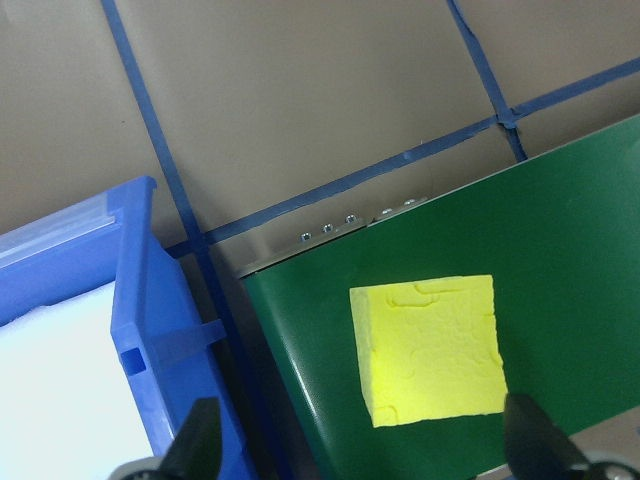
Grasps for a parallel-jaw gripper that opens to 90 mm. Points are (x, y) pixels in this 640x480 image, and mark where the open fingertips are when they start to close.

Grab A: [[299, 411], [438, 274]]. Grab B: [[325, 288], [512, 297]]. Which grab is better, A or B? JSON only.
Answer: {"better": "B", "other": "finger_hits_object"}

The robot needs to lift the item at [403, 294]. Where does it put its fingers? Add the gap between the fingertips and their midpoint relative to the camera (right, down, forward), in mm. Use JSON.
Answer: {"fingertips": [[339, 345], [502, 332]], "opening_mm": 75, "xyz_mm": [44, 45, 212]}

